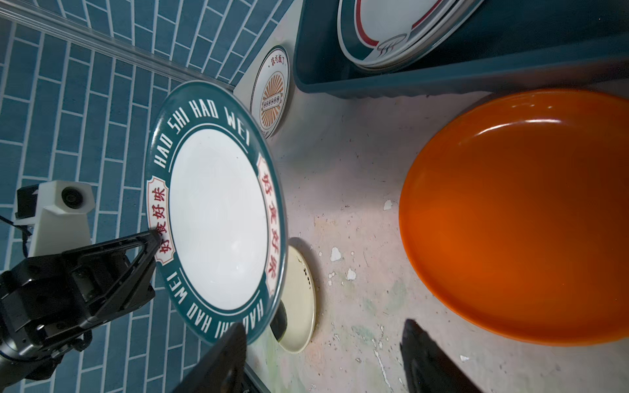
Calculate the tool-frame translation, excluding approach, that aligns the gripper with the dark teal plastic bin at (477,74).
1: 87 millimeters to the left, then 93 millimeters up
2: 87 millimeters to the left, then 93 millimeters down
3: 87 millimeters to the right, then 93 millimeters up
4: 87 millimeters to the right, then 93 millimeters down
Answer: 3
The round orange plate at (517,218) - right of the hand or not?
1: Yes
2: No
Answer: 1
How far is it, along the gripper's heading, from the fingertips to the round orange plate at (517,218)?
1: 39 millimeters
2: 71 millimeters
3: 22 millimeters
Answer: 2
